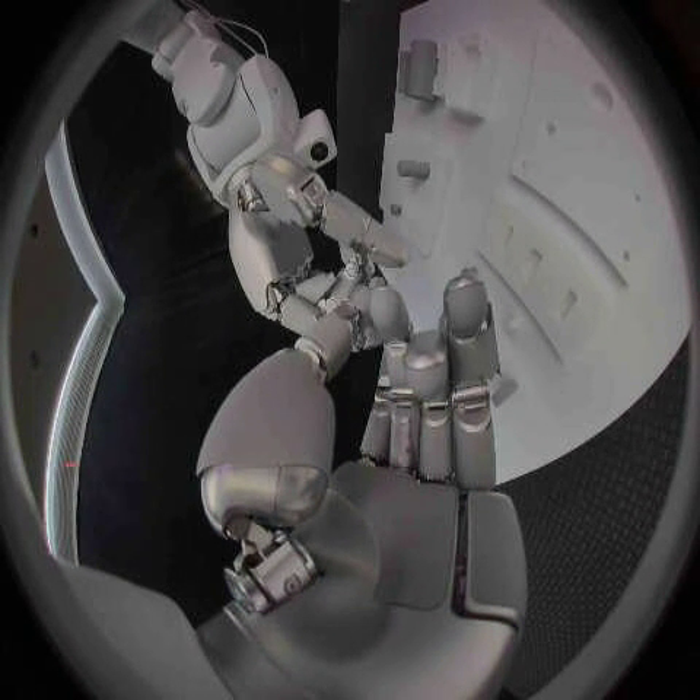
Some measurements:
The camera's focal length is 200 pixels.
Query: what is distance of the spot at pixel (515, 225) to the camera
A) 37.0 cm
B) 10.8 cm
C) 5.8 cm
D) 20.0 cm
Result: B
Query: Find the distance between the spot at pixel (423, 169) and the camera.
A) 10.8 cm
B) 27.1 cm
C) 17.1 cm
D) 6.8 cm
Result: C
